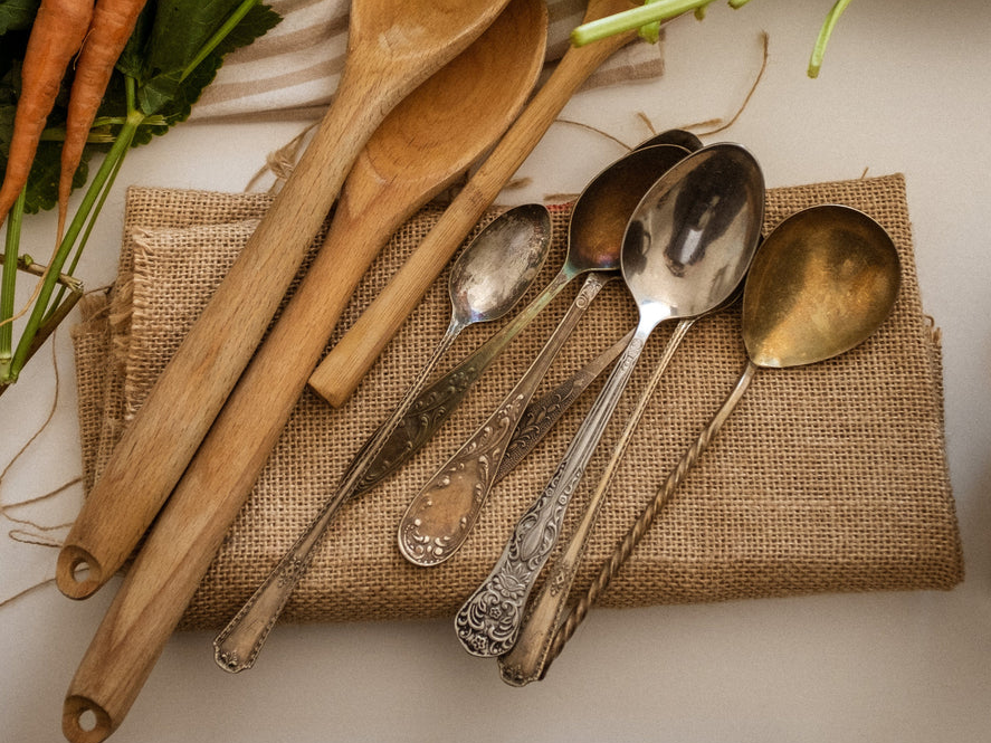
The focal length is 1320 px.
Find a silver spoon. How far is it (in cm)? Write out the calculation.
Location: (663, 287)
Edge pixels: (470, 653), (740, 148)
Size in the image = √((740 − 470)² + (653 − 148)²) = 573 px
Physical size ≈ 19.9 cm
Depth = focal length × physical size / size in the image = 1320 × 19.9 / 573 = 45.8 cm
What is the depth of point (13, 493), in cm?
45.8
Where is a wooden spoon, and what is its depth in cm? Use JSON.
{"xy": [296, 350], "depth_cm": 43.5}
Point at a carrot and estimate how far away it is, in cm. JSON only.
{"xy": [118, 10], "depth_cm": 44.6}
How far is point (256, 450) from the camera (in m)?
0.425
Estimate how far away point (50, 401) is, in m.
0.465
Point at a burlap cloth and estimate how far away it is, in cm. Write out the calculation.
Location: (720, 532)
Edge pixels: (81, 391), (946, 477)
Size in the image = √((946 − 81)² + (477 − 391)²) = 869 px
Physical size ≈ 29.8 cm
Depth = focal length × physical size / size in the image = 1320 × 29.8 / 869 = 45.3 cm
